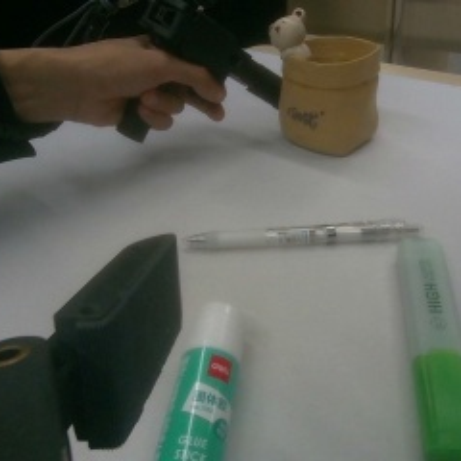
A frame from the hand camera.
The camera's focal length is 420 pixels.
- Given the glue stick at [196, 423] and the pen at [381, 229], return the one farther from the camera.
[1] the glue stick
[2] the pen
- 2
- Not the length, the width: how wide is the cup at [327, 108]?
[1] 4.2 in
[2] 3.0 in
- 2
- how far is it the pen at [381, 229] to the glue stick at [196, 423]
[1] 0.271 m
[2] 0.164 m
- 2
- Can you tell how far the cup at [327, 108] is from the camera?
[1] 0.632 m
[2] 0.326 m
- 2
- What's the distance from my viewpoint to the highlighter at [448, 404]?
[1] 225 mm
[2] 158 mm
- 2
